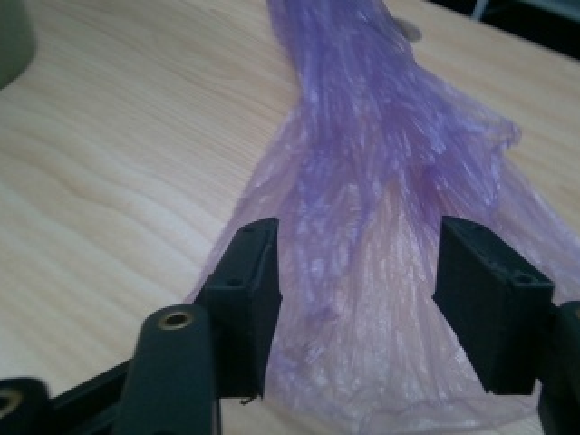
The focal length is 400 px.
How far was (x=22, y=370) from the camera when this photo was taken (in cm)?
14.4

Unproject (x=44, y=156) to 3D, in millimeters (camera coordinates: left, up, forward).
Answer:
(124, 31, 210)

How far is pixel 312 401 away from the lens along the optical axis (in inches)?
5.61

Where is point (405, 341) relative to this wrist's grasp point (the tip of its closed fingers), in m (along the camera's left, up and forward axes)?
(-0.029, -0.044, 0.046)

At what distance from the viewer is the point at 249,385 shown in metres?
0.072

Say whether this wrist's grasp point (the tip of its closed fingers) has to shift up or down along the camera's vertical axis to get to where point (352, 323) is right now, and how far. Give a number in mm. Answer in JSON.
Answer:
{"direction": "down", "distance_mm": 37}

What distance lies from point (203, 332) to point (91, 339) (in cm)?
11.0

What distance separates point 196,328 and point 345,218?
13.9 centimetres

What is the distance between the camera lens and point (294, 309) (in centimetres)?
16.4

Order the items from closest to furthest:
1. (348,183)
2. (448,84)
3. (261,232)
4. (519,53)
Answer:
(261,232)
(348,183)
(448,84)
(519,53)

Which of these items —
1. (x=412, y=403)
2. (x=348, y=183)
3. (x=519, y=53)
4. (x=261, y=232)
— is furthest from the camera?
(x=519, y=53)

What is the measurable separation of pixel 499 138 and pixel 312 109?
0.125 m

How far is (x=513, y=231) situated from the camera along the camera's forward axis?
0.201m

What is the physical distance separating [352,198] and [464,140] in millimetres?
95

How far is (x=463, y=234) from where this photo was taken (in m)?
0.084

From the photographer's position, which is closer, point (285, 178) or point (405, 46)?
point (285, 178)

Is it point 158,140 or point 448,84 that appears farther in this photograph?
point 448,84

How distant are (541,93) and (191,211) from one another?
0.930ft

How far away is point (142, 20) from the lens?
30.7 cm

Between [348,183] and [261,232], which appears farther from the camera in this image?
[348,183]

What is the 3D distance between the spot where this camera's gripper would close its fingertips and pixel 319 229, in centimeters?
7.9

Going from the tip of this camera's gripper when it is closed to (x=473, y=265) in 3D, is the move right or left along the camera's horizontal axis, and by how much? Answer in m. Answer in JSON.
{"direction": "right", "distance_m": 0.019}

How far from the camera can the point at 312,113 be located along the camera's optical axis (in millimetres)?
248

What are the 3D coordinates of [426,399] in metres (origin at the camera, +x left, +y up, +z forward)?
(-0.052, -0.069, 0.144)

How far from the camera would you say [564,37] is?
1638 millimetres

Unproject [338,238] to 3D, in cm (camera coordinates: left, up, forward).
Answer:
(-2.3, -1.0, 18.8)
